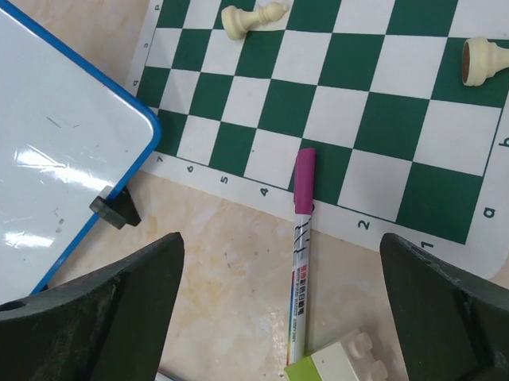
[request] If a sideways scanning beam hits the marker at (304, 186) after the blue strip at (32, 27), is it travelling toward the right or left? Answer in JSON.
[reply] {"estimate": "right"}
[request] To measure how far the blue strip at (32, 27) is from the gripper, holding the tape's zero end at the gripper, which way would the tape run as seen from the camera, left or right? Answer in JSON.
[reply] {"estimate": "left"}
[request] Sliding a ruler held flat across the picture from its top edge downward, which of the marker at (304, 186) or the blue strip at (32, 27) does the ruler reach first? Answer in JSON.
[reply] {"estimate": "the blue strip"}
